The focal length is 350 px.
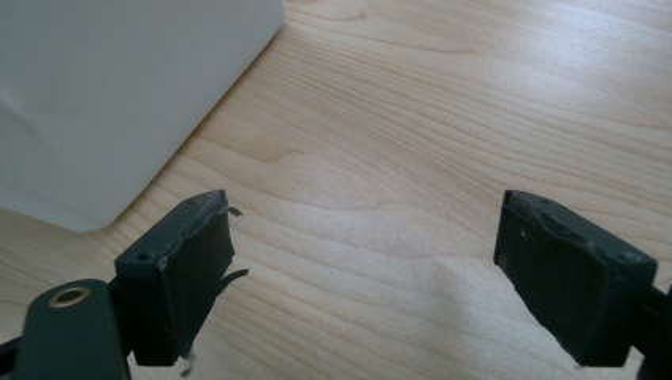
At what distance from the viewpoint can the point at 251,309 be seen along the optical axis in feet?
0.463

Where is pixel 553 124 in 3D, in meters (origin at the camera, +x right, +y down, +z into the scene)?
(0.106, -0.032, 0.166)

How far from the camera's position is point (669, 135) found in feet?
0.522

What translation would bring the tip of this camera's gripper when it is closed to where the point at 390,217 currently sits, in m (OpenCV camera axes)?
(0.016, 0.006, 0.041)

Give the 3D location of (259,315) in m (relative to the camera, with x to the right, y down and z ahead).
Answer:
(-0.031, 0.051, 0.140)

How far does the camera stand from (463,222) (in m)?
0.150

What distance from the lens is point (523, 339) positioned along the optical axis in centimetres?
12.9

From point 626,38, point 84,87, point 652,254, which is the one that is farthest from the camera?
point 626,38

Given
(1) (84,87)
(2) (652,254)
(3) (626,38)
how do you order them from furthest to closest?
(3) (626,38)
(2) (652,254)
(1) (84,87)

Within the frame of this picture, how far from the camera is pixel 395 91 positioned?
7.15 inches

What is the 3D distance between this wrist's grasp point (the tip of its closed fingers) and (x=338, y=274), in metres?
0.044

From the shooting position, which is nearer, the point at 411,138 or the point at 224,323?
the point at 224,323

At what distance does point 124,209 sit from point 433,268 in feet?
0.477

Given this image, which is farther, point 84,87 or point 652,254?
point 652,254

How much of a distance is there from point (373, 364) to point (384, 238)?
50 mm

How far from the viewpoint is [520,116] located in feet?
0.556

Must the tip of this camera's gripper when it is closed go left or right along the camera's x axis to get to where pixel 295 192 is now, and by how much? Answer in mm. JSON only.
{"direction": "left", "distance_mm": 27}

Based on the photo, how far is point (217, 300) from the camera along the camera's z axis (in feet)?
0.470

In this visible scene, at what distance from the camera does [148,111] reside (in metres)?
0.144

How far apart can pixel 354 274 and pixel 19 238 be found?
0.159 metres

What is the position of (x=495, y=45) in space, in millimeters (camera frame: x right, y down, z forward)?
(88, -80, 189)

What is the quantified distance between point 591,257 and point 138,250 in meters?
0.085

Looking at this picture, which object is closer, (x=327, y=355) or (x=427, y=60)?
(x=327, y=355)

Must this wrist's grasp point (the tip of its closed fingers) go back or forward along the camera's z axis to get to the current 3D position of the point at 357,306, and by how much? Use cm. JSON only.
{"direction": "forward", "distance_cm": 2.6}

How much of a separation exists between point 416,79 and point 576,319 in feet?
0.470

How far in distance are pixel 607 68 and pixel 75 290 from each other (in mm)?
235

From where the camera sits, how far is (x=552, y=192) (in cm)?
15.2
